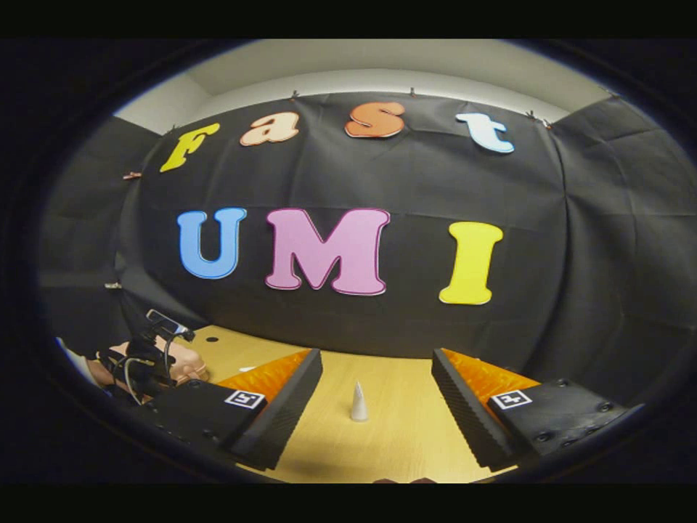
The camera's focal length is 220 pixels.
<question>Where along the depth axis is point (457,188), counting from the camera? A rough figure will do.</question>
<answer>Looks like 21 in.</answer>
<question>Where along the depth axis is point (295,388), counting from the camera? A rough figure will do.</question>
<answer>Looks like 3 in.</answer>
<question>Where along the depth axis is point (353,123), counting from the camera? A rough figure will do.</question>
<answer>Looks like 22 in.</answer>
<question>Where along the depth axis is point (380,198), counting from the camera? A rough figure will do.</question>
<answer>Looks like 22 in.</answer>
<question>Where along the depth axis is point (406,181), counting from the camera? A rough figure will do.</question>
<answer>Looks like 22 in.</answer>
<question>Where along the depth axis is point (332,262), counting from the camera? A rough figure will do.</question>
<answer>Looks like 24 in.</answer>
